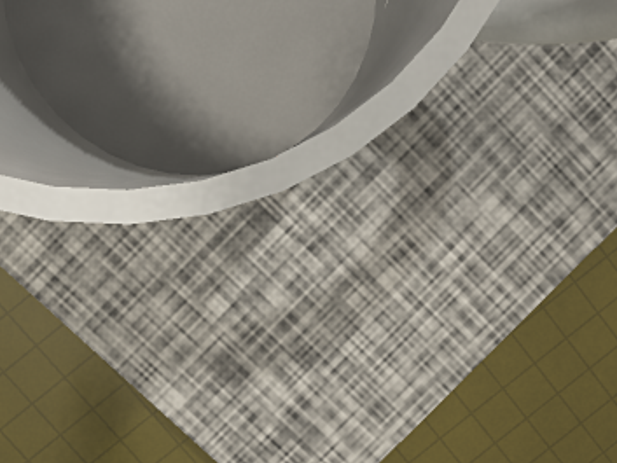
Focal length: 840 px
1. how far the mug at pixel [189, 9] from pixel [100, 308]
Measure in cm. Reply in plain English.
Measured point to point, the mug at pixel [189, 9] and pixel [100, 308] are 6.4 cm apart.
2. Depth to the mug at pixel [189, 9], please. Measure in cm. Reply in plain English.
The estimated depth of the mug at pixel [189, 9] from the camera is 16.9 cm.
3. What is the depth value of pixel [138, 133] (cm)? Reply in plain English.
Relative to the camera, pixel [138, 133] sits at a depth of 17.1 cm.
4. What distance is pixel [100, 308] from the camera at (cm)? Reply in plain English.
The distance between the lens and pixel [100, 308] is 17.7 cm.
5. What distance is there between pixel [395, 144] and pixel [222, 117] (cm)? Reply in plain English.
Going straight from pixel [395, 144] to pixel [222, 117] covers 3.7 cm.
